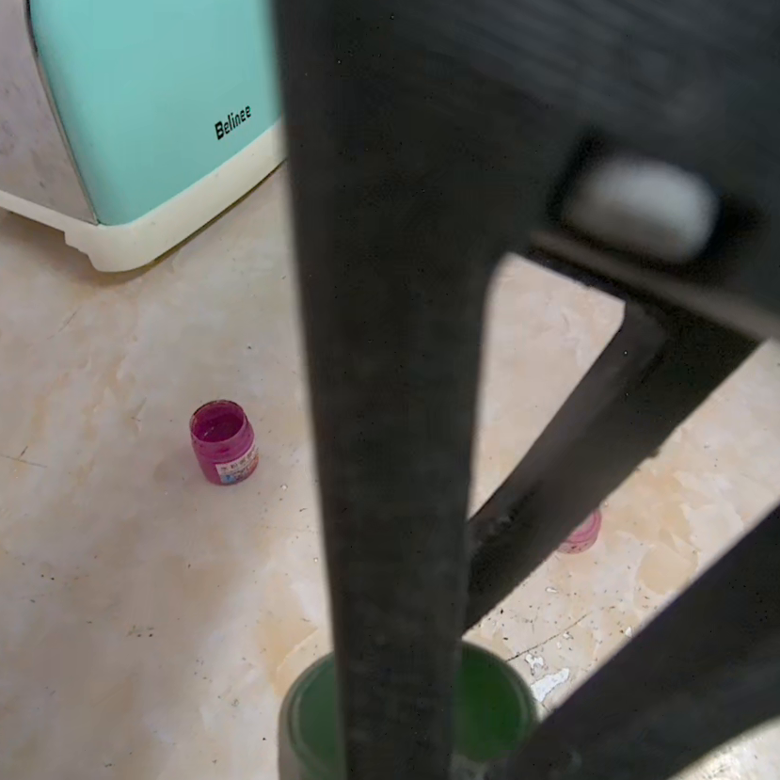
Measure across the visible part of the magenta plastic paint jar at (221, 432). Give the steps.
Actual size ~ 4.4 cm
Edges: (215, 401), (232, 484)
Size in the image = sqrt((232 - 215)**2 + (484 - 401)**2) = 85 px
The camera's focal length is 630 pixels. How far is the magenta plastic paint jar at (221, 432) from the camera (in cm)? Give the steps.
Distance from the camera = focal length * actual size / size in the image = 630 * 4.4 / 85 = 32.6 cm
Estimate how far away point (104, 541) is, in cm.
33.2
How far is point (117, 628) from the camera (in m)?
0.302
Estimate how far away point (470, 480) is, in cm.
4.0
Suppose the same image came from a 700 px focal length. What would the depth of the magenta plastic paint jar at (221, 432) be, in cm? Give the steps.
Distance from the camera = focal length * actual size / size in the image = 700 * 4.4 / 85 = 36.2 cm
